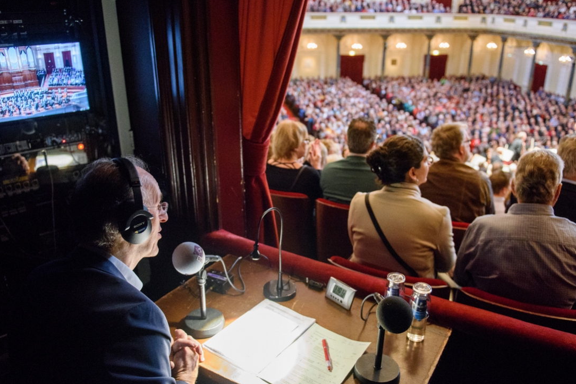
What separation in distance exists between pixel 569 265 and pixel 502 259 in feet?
0.81

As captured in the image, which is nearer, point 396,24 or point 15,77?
point 15,77

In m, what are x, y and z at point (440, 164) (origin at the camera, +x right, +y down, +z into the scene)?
(0.93, -0.16, 2.73)

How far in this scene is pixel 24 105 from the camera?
7.35 feet

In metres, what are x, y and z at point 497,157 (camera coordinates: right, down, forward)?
(3.68, -0.61, 7.88)

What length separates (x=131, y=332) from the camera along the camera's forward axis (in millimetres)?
1094

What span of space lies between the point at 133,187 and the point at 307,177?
5.87 ft

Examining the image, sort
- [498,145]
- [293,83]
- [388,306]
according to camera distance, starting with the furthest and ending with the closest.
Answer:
[293,83] → [498,145] → [388,306]

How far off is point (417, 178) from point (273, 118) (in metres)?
0.87

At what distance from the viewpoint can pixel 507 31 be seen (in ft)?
58.0

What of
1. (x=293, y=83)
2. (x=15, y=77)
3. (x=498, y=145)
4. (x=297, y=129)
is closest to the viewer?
(x=15, y=77)

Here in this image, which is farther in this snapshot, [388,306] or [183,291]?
[183,291]

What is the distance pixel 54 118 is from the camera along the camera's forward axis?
92.6 inches

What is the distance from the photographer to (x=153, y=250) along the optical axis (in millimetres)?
1446

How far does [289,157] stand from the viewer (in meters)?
2.99

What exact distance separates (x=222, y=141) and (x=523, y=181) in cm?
147

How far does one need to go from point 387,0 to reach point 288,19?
1942 cm

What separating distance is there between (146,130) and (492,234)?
6.08ft

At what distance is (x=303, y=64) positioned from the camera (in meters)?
19.9

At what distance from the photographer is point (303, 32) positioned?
1813 centimetres

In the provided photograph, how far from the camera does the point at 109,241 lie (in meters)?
1.23

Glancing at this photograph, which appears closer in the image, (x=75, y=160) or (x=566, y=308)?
(x=566, y=308)

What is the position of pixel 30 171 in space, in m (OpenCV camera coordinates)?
(-1.32, -0.11, 2.32)
